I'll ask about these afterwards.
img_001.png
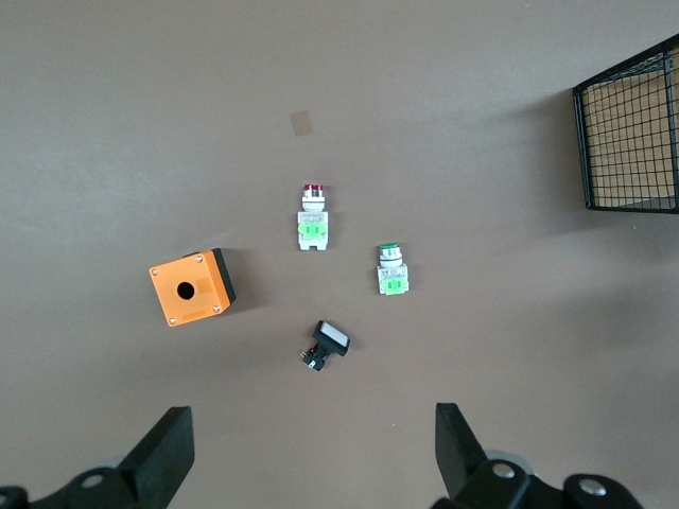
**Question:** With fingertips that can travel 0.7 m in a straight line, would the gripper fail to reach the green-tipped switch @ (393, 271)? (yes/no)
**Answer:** No.

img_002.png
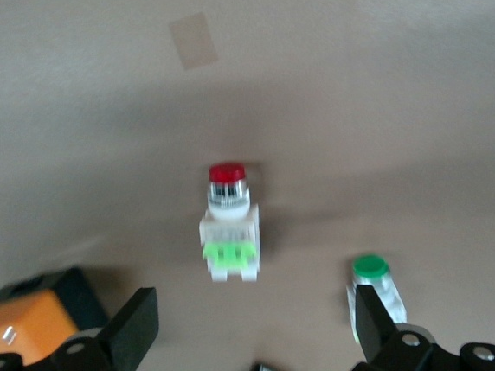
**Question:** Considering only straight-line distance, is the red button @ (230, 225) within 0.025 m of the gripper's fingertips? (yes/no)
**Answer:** No.

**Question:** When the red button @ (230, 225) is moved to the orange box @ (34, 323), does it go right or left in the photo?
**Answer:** Left.

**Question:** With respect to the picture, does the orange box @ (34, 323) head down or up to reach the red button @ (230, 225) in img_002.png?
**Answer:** Up.

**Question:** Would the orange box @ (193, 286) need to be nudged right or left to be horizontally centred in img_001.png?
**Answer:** Right.

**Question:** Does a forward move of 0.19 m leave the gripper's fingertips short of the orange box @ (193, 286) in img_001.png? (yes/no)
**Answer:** Yes.

